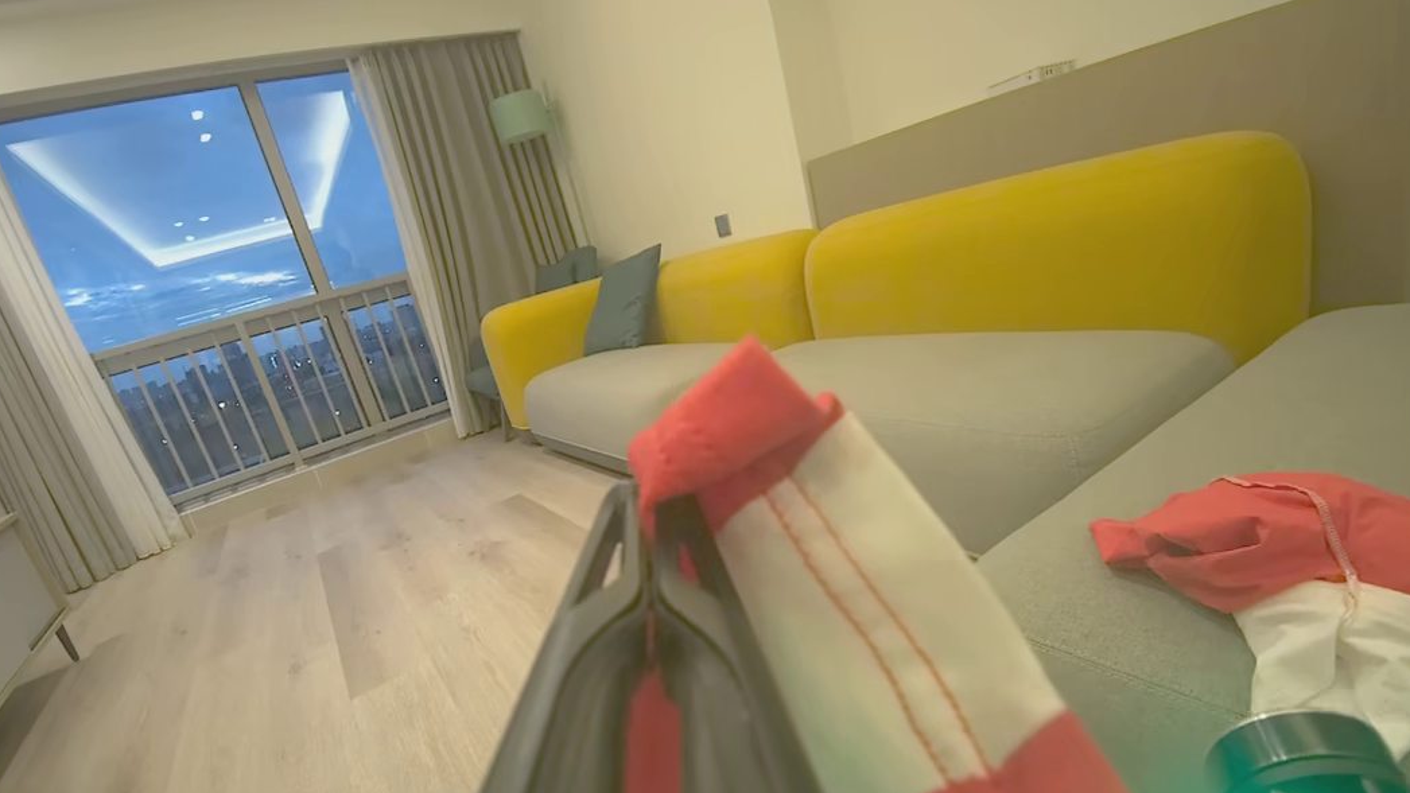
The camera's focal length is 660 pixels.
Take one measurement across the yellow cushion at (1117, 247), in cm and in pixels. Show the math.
Real size ≈ 120.1 cm
Edges: (811, 247), (1309, 247)
Size in the image = 1309 - 811 = 498 px
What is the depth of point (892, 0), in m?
2.324
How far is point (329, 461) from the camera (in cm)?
366.0
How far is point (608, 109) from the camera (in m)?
3.441
